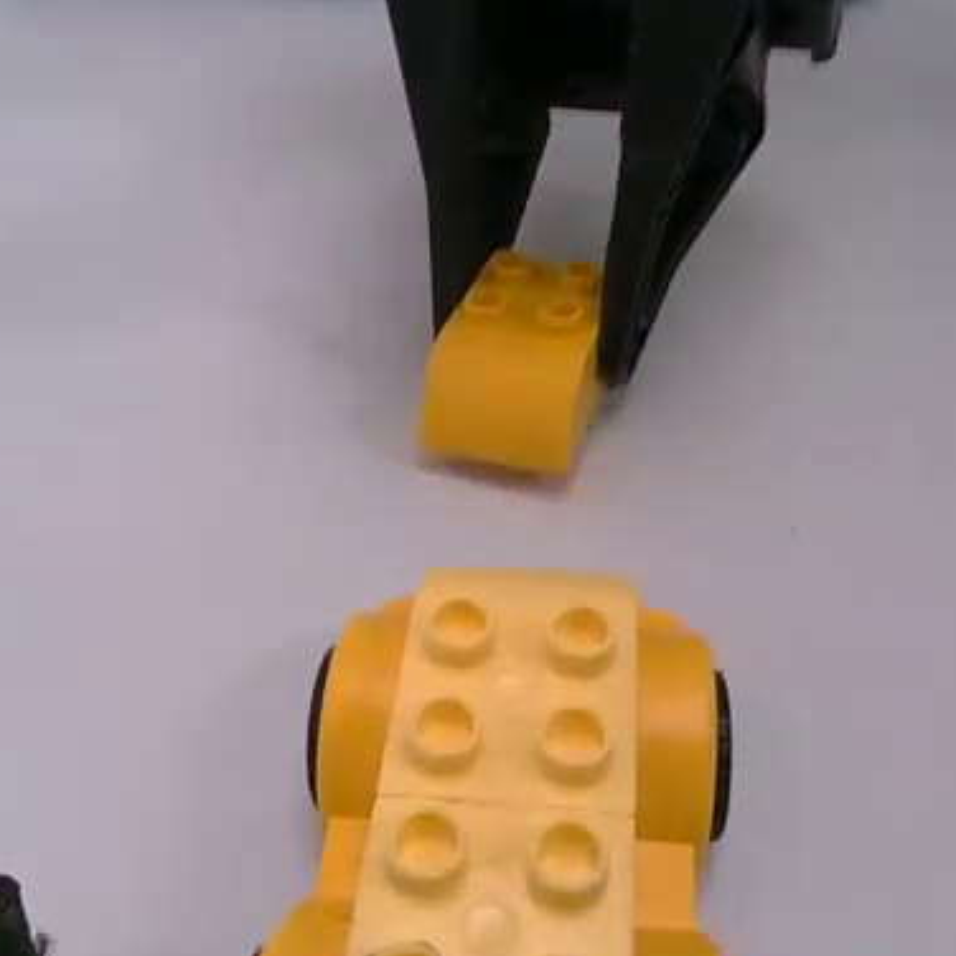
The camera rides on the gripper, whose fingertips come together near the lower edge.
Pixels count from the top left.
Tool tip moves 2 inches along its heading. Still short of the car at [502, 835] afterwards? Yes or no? no
